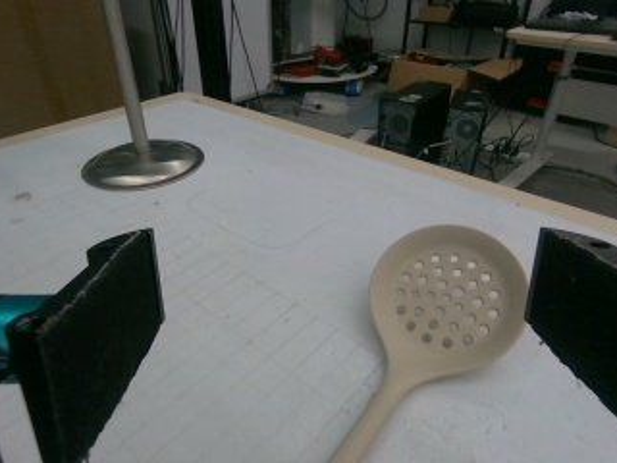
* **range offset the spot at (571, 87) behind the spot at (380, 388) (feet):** 5
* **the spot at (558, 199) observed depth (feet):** 6
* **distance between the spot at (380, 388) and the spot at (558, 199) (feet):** 6
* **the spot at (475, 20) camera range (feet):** 10
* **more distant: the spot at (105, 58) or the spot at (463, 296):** spot at (105, 58)
